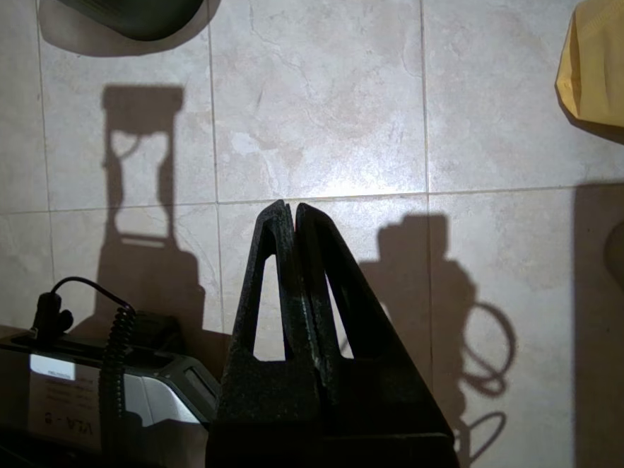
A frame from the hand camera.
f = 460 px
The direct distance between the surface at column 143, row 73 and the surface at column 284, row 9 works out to 23.9 cm.
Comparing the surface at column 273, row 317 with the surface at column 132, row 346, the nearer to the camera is the surface at column 132, row 346.
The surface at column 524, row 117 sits 61.3 cm from the camera.
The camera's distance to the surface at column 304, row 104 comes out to 65.8 cm.
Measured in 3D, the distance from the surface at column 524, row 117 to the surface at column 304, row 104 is 28.6 cm.
